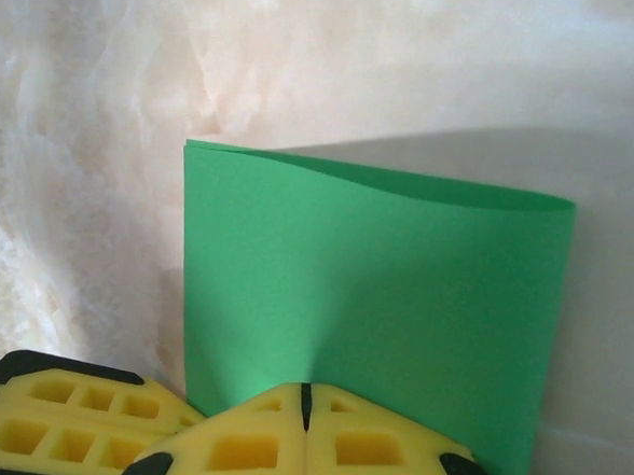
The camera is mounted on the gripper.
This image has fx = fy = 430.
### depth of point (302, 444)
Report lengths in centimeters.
about 6.5 cm

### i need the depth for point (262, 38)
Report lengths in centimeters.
about 8.9 cm

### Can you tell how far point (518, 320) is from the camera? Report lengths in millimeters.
about 63 mm

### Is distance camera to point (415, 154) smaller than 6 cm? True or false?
false

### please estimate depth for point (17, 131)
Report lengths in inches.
about 7.5 in

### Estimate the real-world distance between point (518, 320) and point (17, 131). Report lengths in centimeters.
about 21.8 cm

